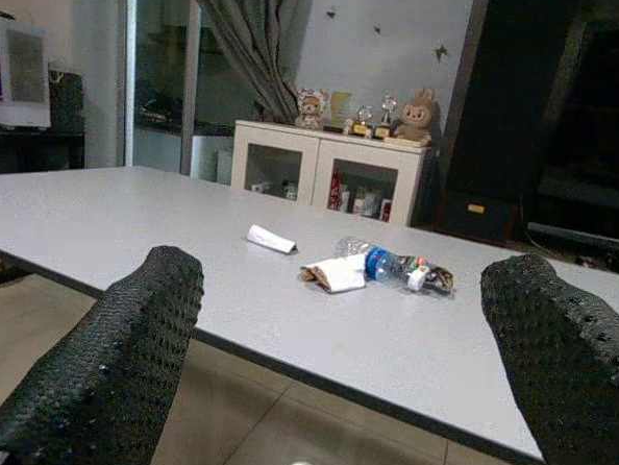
The camera is separated from point (343, 160) by 1.48 m.
The camera is separated from point (396, 260) by 0.66 m.
The camera is separated from point (403, 190) by 1.41 m.
The camera is separated from point (520, 353) by 0.09 m.
The camera is separated from point (413, 370) by 0.43 m.
The camera is separated from point (305, 167) by 1.53 m.
The estimated depth of point (319, 165) from the camera is 1.51 m.
Taking depth into account, point (403, 190) and point (520, 353) are 1.36 m apart.
